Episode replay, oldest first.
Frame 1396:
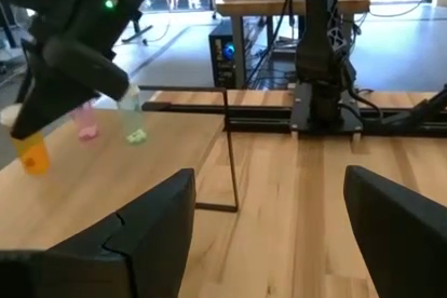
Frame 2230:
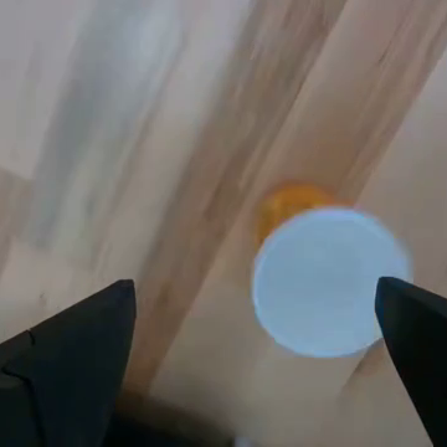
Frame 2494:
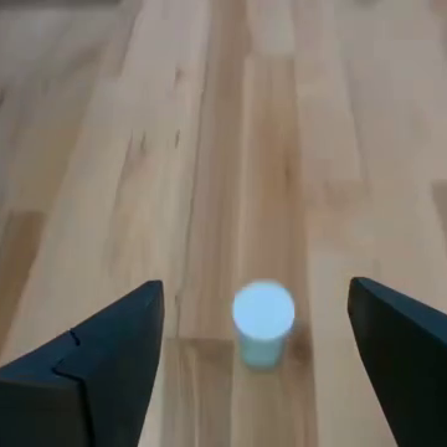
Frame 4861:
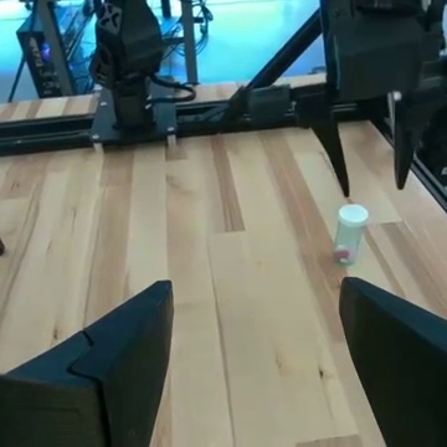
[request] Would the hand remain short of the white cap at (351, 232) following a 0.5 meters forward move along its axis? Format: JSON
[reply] {"estimate": false}
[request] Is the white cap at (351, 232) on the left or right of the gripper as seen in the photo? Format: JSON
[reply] {"estimate": "right"}
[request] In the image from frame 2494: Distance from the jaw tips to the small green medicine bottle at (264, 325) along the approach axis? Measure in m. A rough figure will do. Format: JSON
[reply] {"estimate_m": 0.04}
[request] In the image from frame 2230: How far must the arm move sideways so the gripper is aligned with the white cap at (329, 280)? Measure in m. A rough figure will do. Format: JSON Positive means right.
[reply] {"right_m": 0.02}
